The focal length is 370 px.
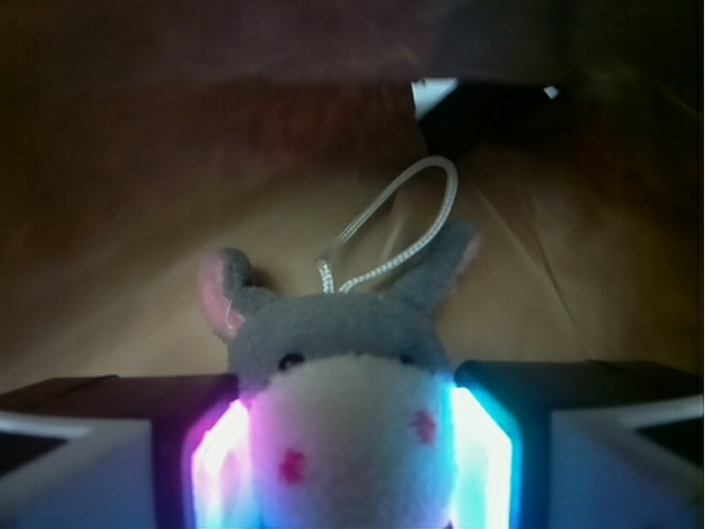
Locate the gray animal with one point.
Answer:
[344,375]

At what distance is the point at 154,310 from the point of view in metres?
0.09

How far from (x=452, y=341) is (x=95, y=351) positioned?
0.09m

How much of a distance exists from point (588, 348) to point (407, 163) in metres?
0.07

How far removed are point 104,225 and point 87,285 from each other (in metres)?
0.02

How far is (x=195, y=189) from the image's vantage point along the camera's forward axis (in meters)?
0.09

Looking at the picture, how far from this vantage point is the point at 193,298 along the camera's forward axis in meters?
0.09

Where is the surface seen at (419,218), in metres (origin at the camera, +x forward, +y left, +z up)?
(0.101, -0.023, 0.014)

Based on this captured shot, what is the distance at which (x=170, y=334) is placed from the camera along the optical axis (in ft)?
0.30

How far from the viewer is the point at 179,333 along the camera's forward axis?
9.2 cm

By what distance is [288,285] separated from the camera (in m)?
0.10

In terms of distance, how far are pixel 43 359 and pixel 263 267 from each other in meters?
0.06

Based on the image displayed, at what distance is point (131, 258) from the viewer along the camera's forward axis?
0.303 ft

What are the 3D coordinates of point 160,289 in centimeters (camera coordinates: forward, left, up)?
(9.4, 4.6, -0.5)

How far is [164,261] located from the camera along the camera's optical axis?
0.312ft
